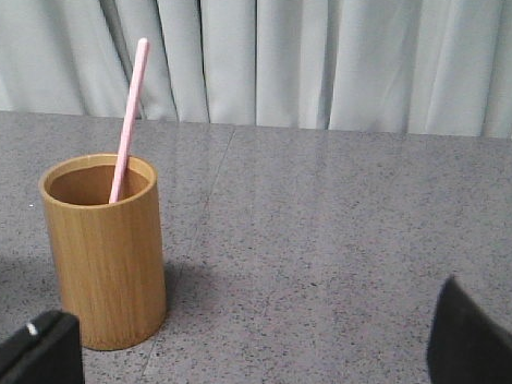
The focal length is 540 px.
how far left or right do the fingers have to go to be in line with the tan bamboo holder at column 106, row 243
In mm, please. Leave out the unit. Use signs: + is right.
-97
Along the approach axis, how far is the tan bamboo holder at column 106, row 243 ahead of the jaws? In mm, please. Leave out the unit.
233
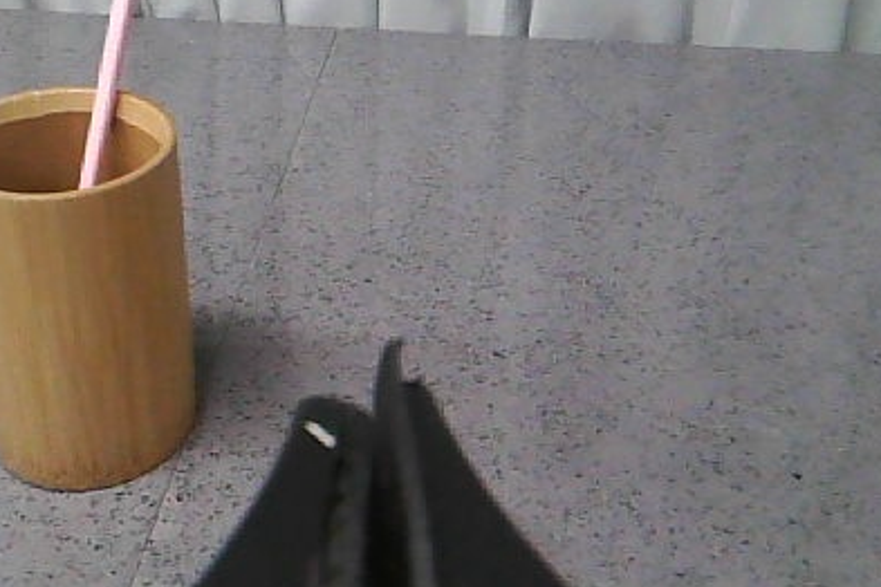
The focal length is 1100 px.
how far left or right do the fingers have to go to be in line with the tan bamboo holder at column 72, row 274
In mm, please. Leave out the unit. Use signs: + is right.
-96
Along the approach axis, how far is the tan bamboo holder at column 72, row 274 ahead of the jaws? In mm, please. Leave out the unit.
234
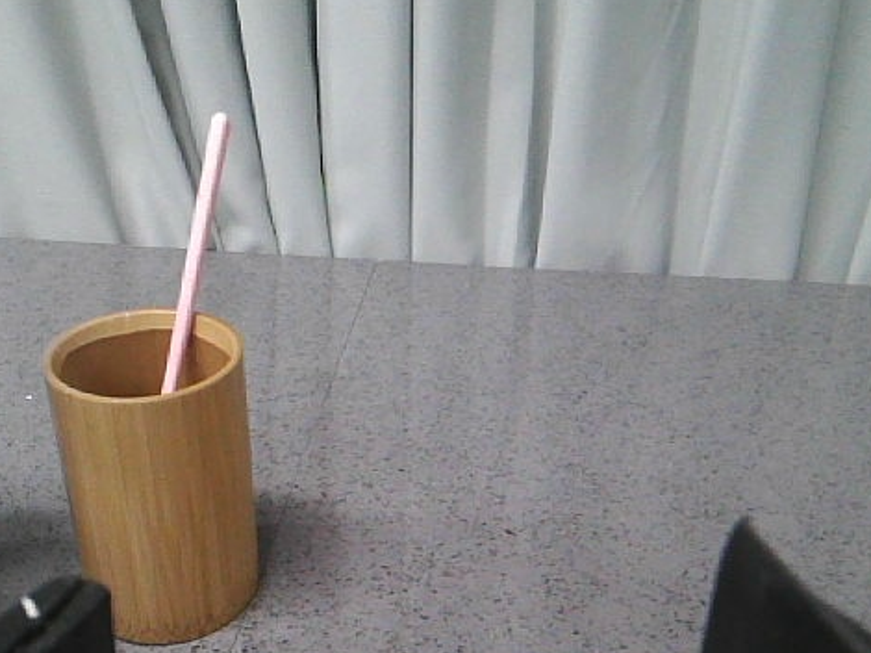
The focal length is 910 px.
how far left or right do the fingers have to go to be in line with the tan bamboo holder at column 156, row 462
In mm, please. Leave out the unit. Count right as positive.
-97
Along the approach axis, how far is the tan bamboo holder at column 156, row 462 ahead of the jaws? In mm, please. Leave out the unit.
233
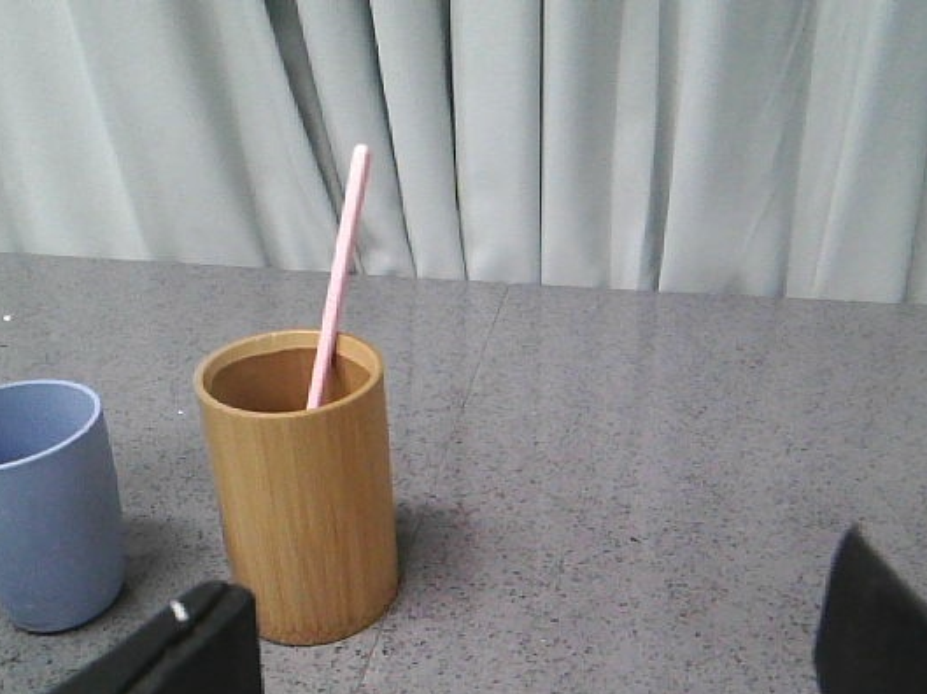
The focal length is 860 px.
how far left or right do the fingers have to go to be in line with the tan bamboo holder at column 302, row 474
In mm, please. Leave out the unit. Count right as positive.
-96
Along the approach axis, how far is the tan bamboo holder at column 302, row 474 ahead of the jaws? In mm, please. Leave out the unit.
235
